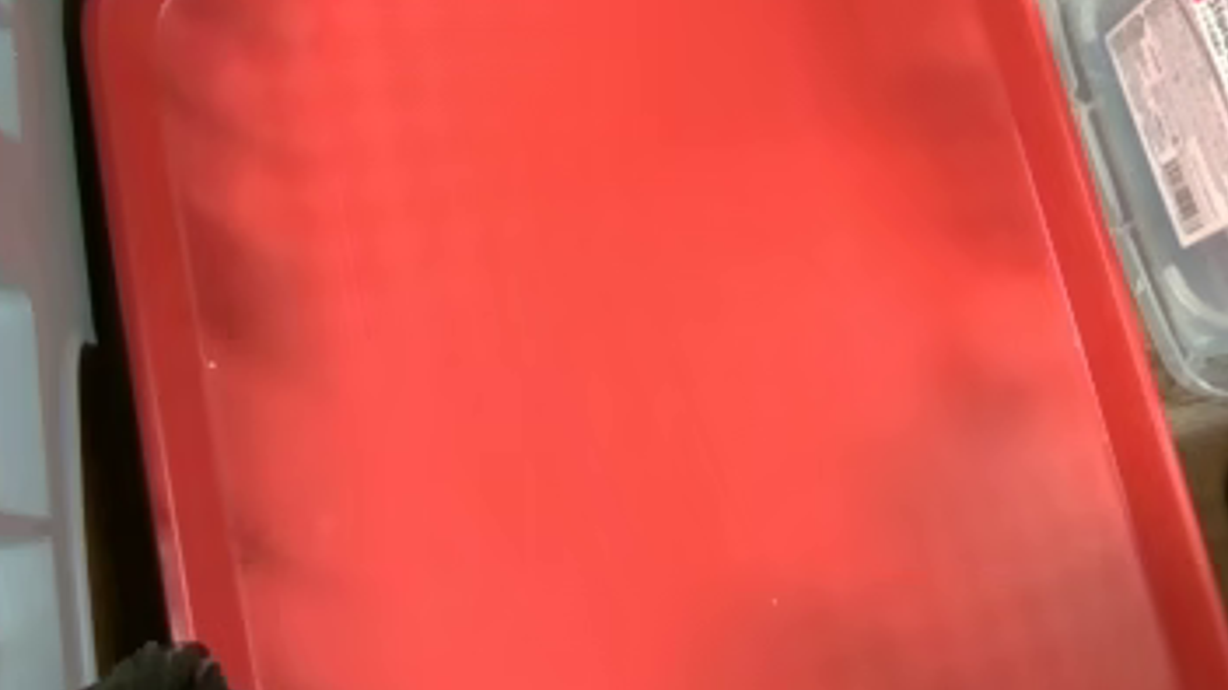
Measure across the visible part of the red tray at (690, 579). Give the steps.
True size ≈ 30.1 cm
Edges: (140, 416), (1154, 391)
Size in the image = √((1154 − 140)² + (416 − 391)²) = 1014 px
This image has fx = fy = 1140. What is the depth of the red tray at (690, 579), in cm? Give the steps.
Depth = focal length × true size / size in the image = 1140 × 30.1 / 1014 = 33.8 cm
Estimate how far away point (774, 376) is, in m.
0.35
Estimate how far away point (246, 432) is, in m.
0.30
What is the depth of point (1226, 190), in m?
0.36
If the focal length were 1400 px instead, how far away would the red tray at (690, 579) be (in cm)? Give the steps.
Depth = focal length × true size / size in the image = 1400 × 30.1 / 1014 = 41.6 cm
